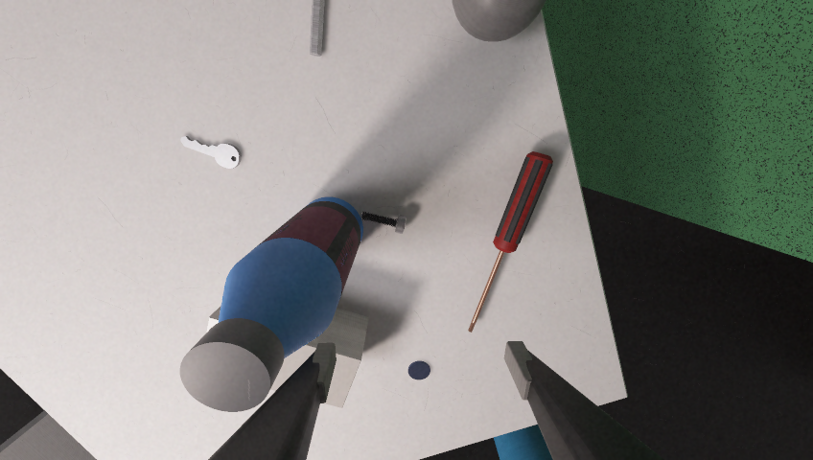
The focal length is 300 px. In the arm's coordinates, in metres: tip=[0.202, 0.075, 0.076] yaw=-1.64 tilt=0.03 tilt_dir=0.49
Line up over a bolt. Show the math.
Bolt: at (386, 220)
Spot straight below the gripper: (411, 232)
Gap right in the image ≈ -0.020 m
Gap up in the image ≈ 0.014 m
Image right, in the arm's axes = (cos(yaw), sin(yaw)) = (cos(-1.64), sin(-1.64)) = (-0.069, -0.998)
Image up, in the arm's axes = (-sin(yaw), cos(yaw)) = (0.998, -0.069)
Move = gap right * image right + gap up * image up = -0.020 * (-0.069, -0.998) + 0.014 * (0.998, -0.069) = (0.015, 0.019) m
Target = tip + move = (0.202, 0.075) + (0.015, 0.019) = (0.217, 0.094) m
Distance to move = sqrt(0.015^2 + 0.019^2) = 0.024 m
Lined up to begin with (within 0.02 m)? 0.024 >= 0.02, so no
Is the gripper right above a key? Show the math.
Key: at (216, 151)
Spot straight below the gripper: (411, 232)
Gap right in the image ≈ -0.149 m
Gap up in the image ≈ 0.066 m
Image right, in the arm's axes = (cos(yaw), sin(yaw)) = (cos(-1.64), sin(-1.64)) = (-0.069, -0.998)
Image up, in the arm's axes = (-sin(yaw), cos(yaw)) = (0.998, -0.069)
Move = gap right * image right + gap up * image up = -0.149 * (-0.069, -0.998) + 0.066 * (0.998, -0.069) = (0.076, 0.144) m
Target = tip + move = (0.202, 0.075) + (0.076, 0.144) = (0.278, 0.219) m
Distance to move = sqrt(0.076^2 + 0.144^2) = 0.163 m
Lined up (within 0.02 m)? 0.163 >= 0.02, so no
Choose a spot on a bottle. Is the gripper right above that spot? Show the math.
Bottle: at (274, 306)
Spot straight below the gripper: (411, 232)
Gap right in the image ≈ -0.058 m
Gap up in the image ≈ 0.017 m, ignoring height (the point only appears below the landing spot because of the viewpoint)
Image right, in the arm's axes = (cos(yaw), sin(yaw)) = (cos(-1.64), sin(-1.64)) = (-0.069, -0.998)
Image up, in the arm's axes = (-sin(yaw), cos(yaw)) = (0.998, -0.069)
Move = gap right * image right + gap up * image up = -0.058 * (-0.069, -0.998) + 0.017 * (0.998, -0.069) = (0.021, 0.057) m
Target = tip + move = (0.202, 0.075) + (0.021, 0.057) = (0.223, 0.132) m
Distance to move = sqrt(0.021^2 + 0.057^2) = 0.061 m
Lined up (within 0.02 m)? 0.061 >= 0.02, so no
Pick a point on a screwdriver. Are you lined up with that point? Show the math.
Screwdriver: at (518, 213)
Spot straight below the gripper: (411, 232)
Gap right in the image ≈ 0.081 m
Gap up in the image ≈ 0.024 m
Image right, in the arm's axes = (cos(yaw), sin(yaw)) = (cos(-1.64), sin(-1.64)) = (-0.069, -0.998)
Image up, in the arm's axes = (-sin(yaw), cos(yaw)) = (0.998, -0.069)
Move = gap right * image right + gap up * image up = 0.081 * (-0.069, -0.998) + 0.024 * (0.998, -0.069) = (0.018, -0.082) m
Target = tip + move = (0.202, 0.075) + (0.018, -0.082) = (0.220, -0.007) m
Distance to move = sqrt(0.018^2 + (-0.082)^2) = 0.084 m
Lined up (within 0.02 m)? 0.084 >= 0.02, so no
